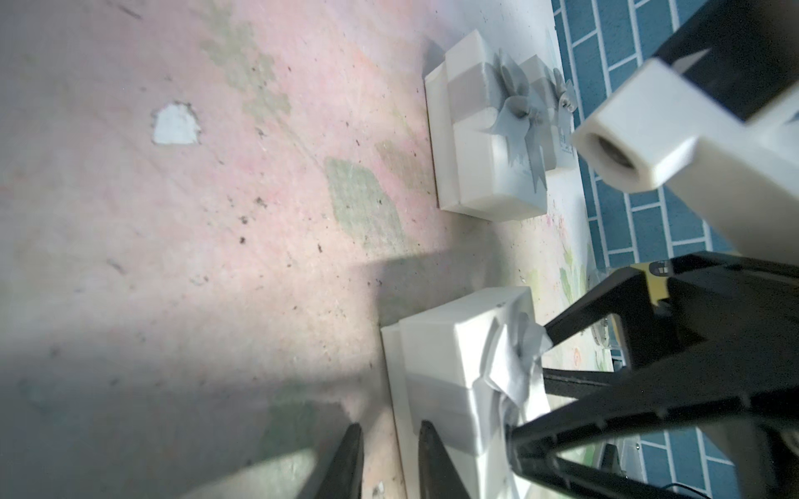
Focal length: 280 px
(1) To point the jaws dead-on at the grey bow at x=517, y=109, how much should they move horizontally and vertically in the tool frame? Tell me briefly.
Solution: About 0.062m to the right and 0.091m up.
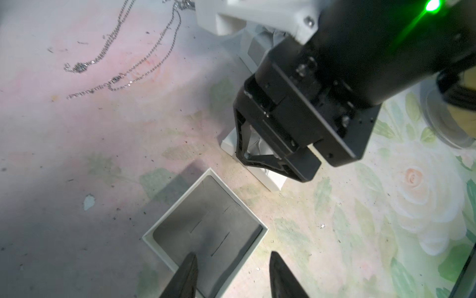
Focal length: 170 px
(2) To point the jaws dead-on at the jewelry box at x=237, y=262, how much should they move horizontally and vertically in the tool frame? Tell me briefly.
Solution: About 0.004m to the right and 0.041m down.
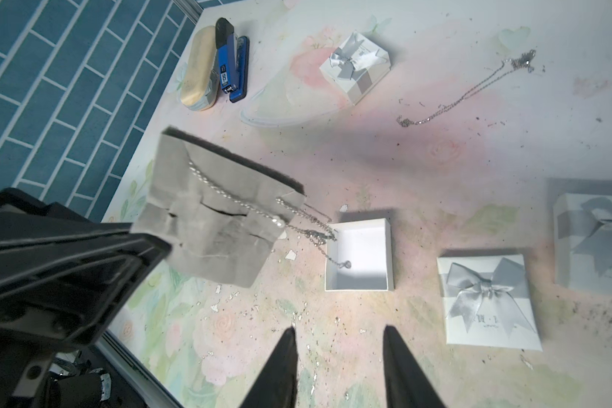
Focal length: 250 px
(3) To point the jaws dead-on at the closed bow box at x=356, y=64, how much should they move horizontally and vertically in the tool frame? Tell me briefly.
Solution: About 0.029m to the right and 0.083m up.
